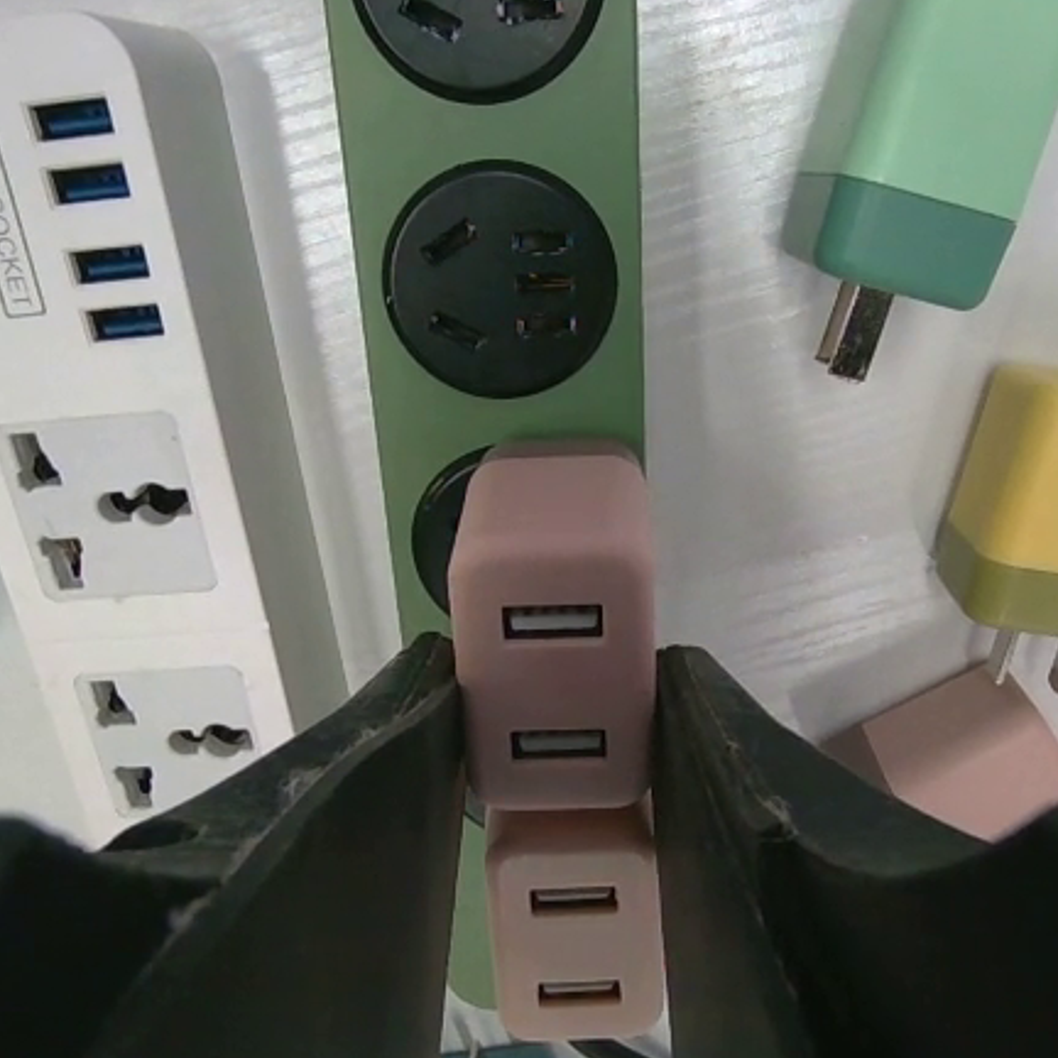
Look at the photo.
### Toward the pink plug seen at (552, 554), how far does the green power strip seen at (493, 62) need to go in each camera direction: left/right, up/down, forward/back? (in centimeters)
right: 0.9 cm / down: 7.1 cm / back: 1.8 cm

### Is the pink plug seen at (552, 554) to the right of the green plug seen at (944, 89) or to the left of it, in the image?
left

### Do you think the pink plug seen at (552, 554) is too wide for the gripper fingers if they open to 6.1 cm? True or false?
false

### Regarding the picture, is the pink plug seen at (552, 554) down or up from the green plug seen at (944, 89)?
down

